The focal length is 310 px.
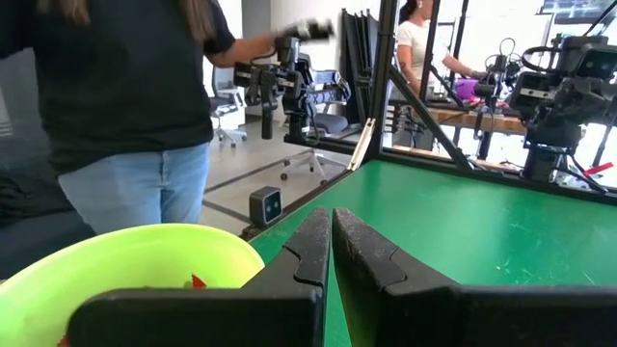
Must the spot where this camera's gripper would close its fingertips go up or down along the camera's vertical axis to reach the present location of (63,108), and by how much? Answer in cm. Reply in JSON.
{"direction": "up", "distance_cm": 12.0}

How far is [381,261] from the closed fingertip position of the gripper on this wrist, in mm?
41

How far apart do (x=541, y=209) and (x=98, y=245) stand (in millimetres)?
657

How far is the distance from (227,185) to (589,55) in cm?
251.9

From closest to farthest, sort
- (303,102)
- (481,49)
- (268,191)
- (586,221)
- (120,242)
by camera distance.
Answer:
(120,242) → (268,191) → (586,221) → (303,102) → (481,49)

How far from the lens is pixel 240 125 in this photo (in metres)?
4.282

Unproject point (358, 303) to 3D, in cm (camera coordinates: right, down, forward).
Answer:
(1.3, 3.2, 7.6)

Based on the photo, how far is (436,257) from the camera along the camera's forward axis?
39.5cm

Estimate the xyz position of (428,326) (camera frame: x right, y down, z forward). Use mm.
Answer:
(17, 21, 43)

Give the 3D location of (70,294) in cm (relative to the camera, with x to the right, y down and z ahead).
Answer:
(-15.2, 7.9, 20.1)

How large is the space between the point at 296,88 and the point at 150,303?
2.775 ft

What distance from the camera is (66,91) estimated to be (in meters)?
0.489

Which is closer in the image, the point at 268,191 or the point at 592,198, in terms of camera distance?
the point at 268,191

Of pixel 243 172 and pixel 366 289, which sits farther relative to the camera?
pixel 243 172

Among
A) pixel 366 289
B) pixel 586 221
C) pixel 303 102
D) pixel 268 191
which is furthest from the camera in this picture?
pixel 303 102

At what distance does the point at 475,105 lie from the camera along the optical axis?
1.680 metres

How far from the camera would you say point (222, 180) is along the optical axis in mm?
2834

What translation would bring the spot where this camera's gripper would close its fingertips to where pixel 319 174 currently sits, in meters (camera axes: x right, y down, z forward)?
(0.119, 0.012, 2.942)

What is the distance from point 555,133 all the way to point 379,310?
72.1cm

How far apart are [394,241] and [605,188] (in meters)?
0.503

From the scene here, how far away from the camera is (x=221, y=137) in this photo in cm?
384.9

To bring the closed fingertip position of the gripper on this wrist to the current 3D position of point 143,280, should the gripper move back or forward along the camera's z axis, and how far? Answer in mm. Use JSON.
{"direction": "forward", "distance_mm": 133}

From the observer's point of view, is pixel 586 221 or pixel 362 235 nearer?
pixel 362 235

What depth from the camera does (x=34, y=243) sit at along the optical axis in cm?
85.2

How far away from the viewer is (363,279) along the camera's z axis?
0.070m

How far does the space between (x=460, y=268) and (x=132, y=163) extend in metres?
0.555

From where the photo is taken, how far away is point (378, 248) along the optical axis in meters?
0.075
